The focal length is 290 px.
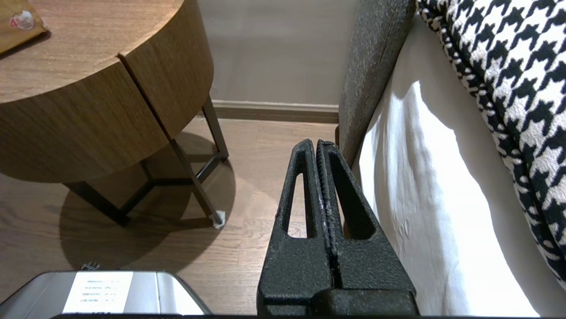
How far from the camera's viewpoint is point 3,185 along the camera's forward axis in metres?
0.814

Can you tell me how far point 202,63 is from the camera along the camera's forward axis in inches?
17.25

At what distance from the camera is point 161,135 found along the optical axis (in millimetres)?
404
